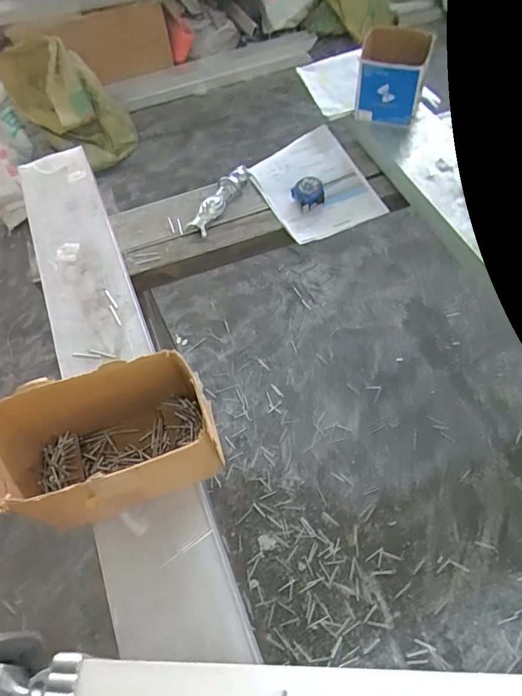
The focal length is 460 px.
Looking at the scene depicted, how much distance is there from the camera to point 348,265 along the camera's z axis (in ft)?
5.30

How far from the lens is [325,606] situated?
3.611ft

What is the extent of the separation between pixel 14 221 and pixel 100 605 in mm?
1443

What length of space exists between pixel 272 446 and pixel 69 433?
2.478 ft

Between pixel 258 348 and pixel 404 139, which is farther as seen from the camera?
pixel 258 348

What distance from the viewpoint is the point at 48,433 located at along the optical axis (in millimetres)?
627

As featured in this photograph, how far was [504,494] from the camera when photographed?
1.19 meters

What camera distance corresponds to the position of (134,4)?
199.2 centimetres

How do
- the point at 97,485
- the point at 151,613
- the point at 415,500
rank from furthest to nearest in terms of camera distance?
the point at 415,500 > the point at 151,613 > the point at 97,485

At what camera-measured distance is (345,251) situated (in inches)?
64.62

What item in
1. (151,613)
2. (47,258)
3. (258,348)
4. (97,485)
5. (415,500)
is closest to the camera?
(97,485)

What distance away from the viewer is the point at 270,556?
1165 millimetres

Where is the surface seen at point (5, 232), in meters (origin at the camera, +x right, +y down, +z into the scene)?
(-1.015, -0.459, 1.830)

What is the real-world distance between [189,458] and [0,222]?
172.0 cm

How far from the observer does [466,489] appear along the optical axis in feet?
3.96

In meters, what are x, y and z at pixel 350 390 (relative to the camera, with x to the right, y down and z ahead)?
(0.270, 0.127, 1.385)

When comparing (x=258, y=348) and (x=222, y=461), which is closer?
(x=222, y=461)

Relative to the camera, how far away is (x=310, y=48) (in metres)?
2.33

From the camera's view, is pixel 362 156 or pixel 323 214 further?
pixel 362 156

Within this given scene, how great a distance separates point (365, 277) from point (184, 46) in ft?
5.48

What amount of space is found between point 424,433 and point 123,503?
3.127 feet

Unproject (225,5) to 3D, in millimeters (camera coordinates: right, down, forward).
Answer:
(-174, -1683, 2259)

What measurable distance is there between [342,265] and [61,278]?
1022mm
